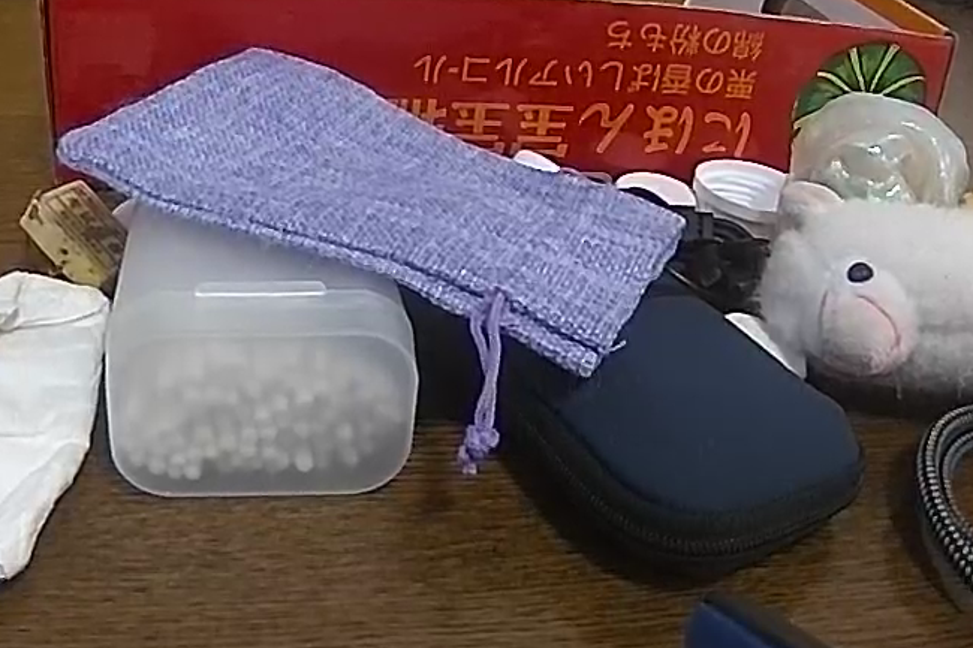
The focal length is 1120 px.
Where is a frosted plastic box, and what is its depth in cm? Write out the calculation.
Location: (261, 383)
Edge pixels: (106, 343), (418, 382)
Size in the image = sqrt((418 - 106)^2 + (382 - 343)^2) = 314 px
Actual size ≈ 6.5 cm
Depth = focal length * actual size / size in the image = 1120 * 6.5 / 314 = 23.2 cm
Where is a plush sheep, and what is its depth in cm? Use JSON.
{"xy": [967, 286], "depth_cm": 25.3}
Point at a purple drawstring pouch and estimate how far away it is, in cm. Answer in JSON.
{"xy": [368, 204], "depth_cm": 26.2}
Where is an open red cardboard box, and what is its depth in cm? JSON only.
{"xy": [490, 30], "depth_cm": 34.9}
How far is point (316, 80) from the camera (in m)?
0.32
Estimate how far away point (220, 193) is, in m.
0.26
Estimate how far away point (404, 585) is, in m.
0.23
